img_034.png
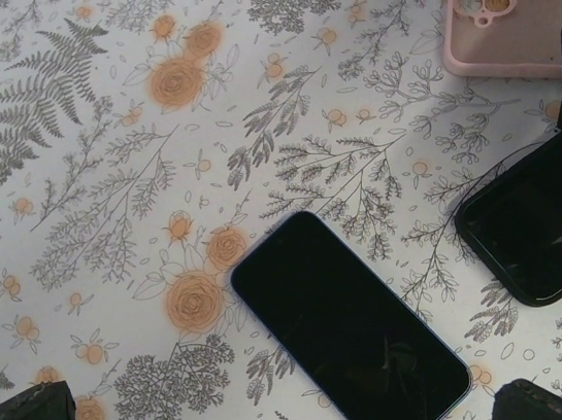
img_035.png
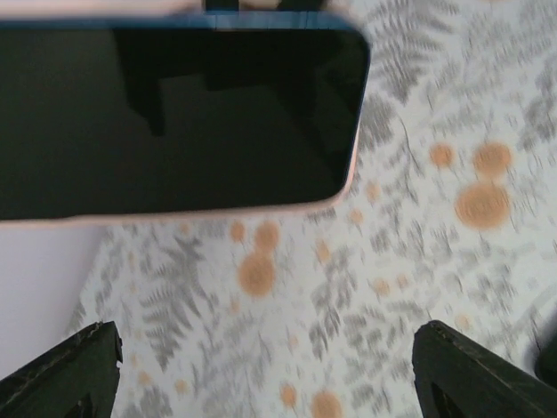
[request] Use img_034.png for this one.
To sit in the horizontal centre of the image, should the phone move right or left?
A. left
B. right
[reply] A
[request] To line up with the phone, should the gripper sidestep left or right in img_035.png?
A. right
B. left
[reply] B
